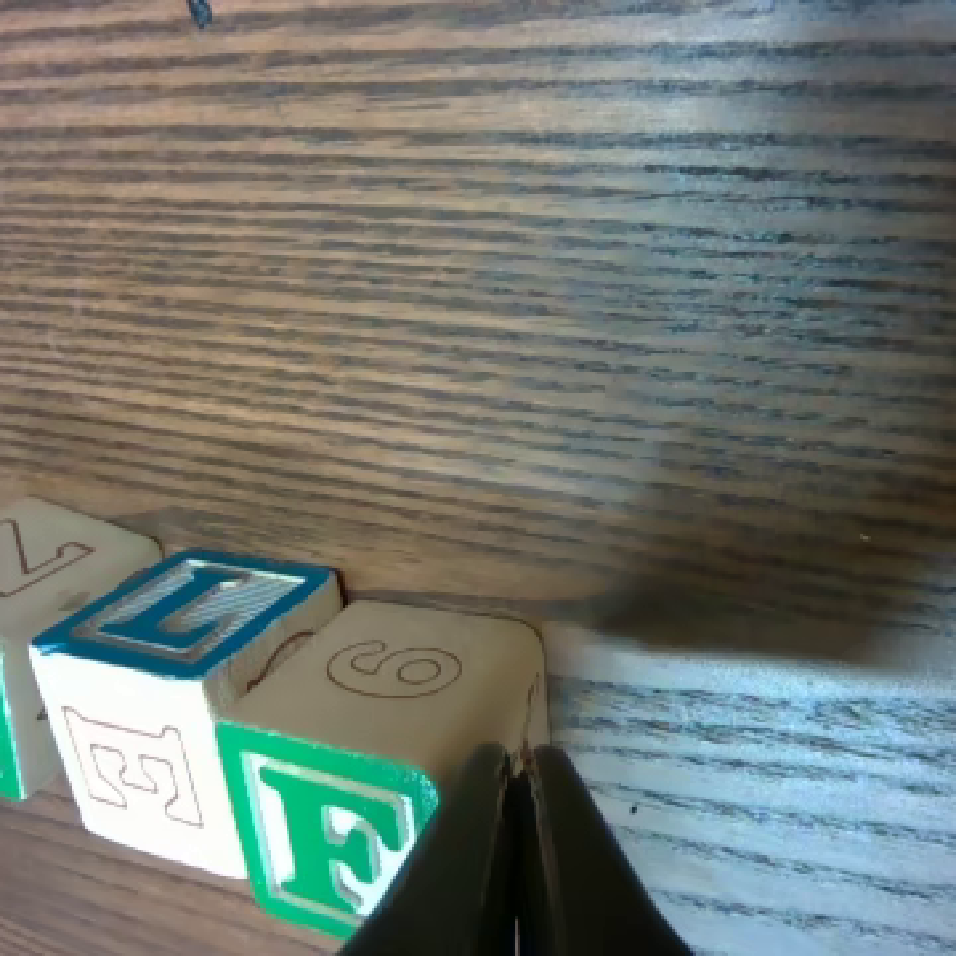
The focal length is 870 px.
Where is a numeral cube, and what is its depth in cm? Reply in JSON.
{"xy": [410, 686], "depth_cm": 10.2}
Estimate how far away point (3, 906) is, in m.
0.205
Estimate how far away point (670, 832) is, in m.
0.118
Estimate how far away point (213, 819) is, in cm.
10.7
